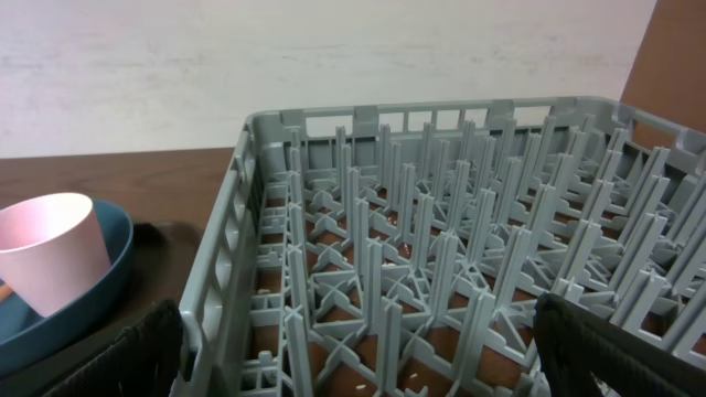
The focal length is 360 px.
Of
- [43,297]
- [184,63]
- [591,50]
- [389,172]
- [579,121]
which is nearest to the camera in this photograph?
[43,297]

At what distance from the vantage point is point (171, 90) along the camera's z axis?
0.54m

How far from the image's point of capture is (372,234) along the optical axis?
0.38 meters

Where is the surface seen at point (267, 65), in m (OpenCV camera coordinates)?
(-0.123, -0.196, 0.532)

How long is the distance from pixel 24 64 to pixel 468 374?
672mm

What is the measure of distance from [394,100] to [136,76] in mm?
390

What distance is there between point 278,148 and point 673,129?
434 millimetres

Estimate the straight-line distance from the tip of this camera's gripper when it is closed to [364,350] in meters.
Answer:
0.19

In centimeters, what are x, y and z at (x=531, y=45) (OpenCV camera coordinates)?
(27.9, -23.3, 54.7)

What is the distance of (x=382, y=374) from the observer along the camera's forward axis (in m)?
0.22

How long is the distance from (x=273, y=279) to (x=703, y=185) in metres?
0.40

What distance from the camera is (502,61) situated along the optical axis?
1.825 ft

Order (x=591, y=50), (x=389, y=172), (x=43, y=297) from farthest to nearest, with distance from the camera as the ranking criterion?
(x=591, y=50) → (x=389, y=172) → (x=43, y=297)

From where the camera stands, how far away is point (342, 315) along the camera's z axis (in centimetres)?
28.8

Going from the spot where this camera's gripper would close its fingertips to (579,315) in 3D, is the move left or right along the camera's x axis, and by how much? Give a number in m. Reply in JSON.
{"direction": "right", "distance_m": 0.051}

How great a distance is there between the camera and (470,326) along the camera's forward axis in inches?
8.27

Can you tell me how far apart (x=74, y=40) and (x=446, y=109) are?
0.52 meters

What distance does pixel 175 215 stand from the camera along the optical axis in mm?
427

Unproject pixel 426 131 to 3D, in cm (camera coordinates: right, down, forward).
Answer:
(9.7, -8.2, 45.2)

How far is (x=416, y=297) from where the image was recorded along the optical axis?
298 millimetres

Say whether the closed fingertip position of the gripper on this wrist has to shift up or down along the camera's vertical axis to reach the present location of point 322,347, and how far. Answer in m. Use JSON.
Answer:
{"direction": "down", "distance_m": 0.076}

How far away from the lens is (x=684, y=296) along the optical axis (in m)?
0.30

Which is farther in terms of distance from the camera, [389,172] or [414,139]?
[414,139]

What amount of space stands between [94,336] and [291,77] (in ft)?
1.70

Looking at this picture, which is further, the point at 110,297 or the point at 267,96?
the point at 267,96

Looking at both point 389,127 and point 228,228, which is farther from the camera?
point 389,127

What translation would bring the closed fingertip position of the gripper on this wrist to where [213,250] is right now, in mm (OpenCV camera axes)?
(-85, -1, 128)
